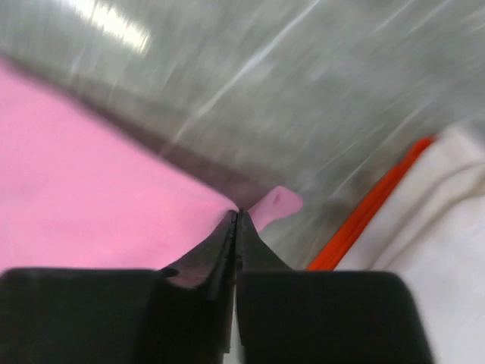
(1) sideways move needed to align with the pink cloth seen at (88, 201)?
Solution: From here, 4.1 inches to the left.
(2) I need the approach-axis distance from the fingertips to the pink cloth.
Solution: Approx. 1.5 inches.
